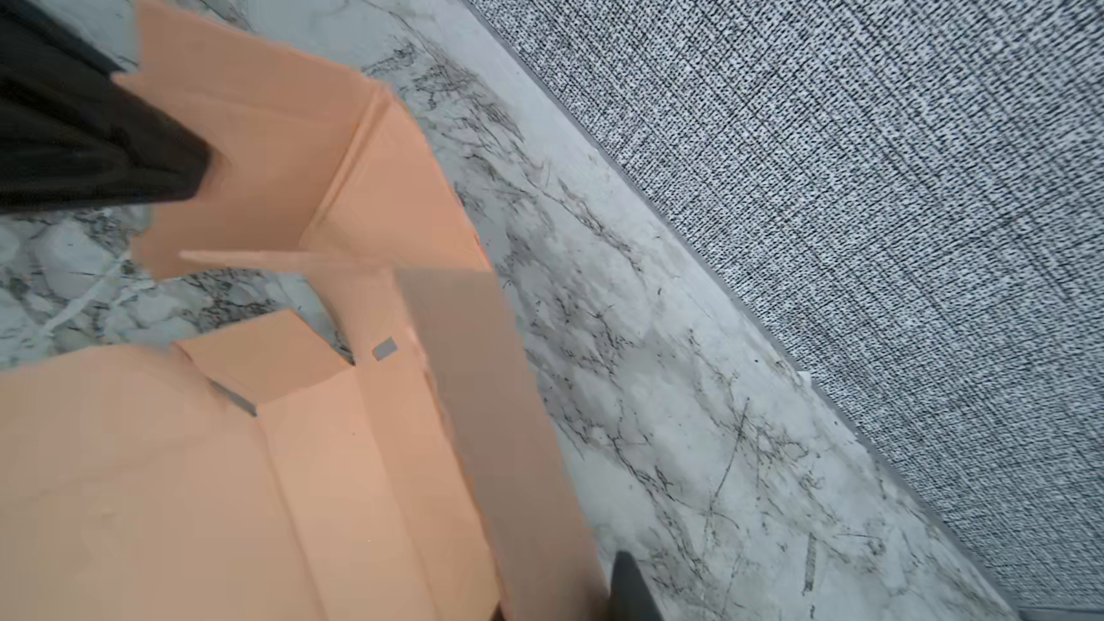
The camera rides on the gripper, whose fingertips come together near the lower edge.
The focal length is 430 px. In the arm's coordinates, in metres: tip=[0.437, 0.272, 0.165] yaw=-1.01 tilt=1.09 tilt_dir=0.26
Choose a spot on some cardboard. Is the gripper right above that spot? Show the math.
Cardboard: at (268, 522)
Spot straight below the gripper: (423, 600)
Gap right in the image: about -0.071 m
Gap up in the image: about 0.024 m
Image right, in the arm's axes = (cos(yaw), sin(yaw)) = (cos(-1.01), sin(-1.01)) = (0.532, -0.847)
Image up, in the arm's axes = (-sin(yaw), cos(yaw)) = (0.847, 0.532)
Move = gap right * image right + gap up * image up = -0.071 * (0.532, -0.847) + 0.024 * (0.847, 0.532) = (-0.017, 0.073) m
Target = tip + move = (0.437, 0.272) + (-0.017, 0.073) = (0.420, 0.345) m
Length of the move = sqrt((-0.017)^2 + 0.073^2) = 0.075 m
Lined up (within 0.02 m)? 0.075 >= 0.02, so no
